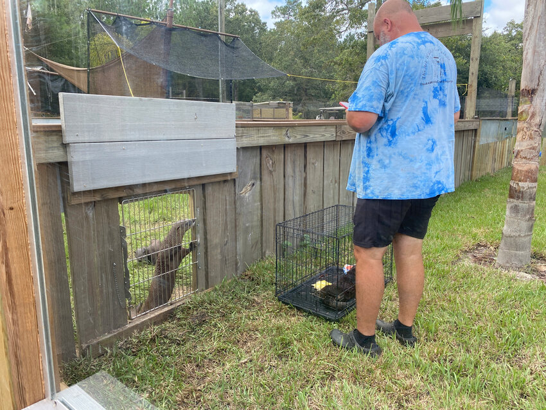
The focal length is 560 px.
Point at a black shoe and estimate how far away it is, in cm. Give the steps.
Position in the image: (352, 343)
Opposite edges: (330, 334), (380, 353)
Size in the image = sqrt((380 - 330)^2 + (353 - 334)^2) = 53 px
Real size ≈ 27.8 cm
Distance from the camera = focal length * real size / size in the image = 560 * 27.8 / 53 = 293.7 cm
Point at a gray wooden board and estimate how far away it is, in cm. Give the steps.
Position in the image: (55, 262)
Opposite edges: (44, 164), (65, 360)
Size in the image = sqrt((65 - 44)^2 + (360 - 164)^2) = 197 px
Real size ≈ 89.6 cm
Distance from the camera = focal length * real size / size in the image = 560 * 89.6 / 197 = 254.7 cm
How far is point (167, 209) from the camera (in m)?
3.085
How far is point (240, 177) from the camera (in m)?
3.595
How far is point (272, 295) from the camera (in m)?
3.500
